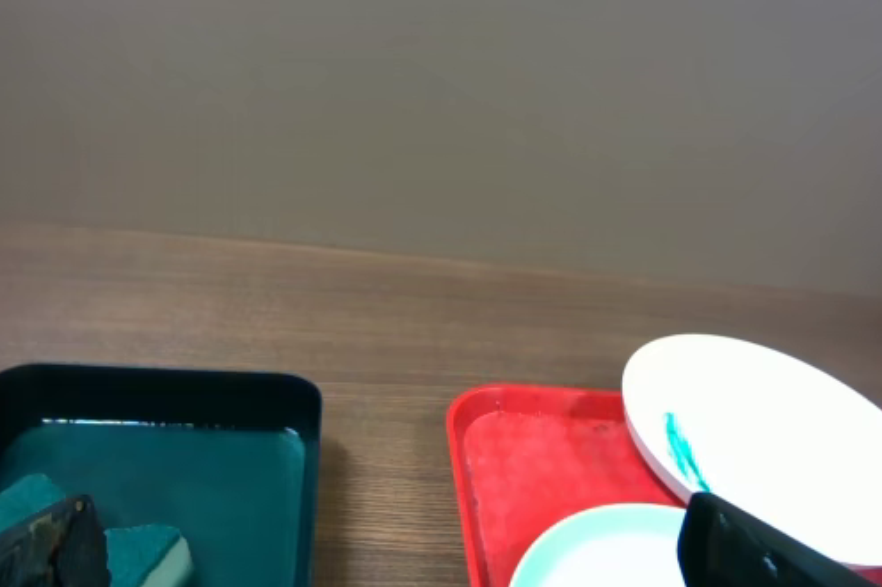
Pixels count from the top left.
[request] Was the camera aimed too far left to have the green sponge seen at (150, 557) centred? Return JSON.
[reply] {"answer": "no"}
[request] If I rotate the picture 270 degrees clockwise, is the gripper above or below the green sponge seen at (150, 557)? Return JSON.
[reply] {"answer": "above"}
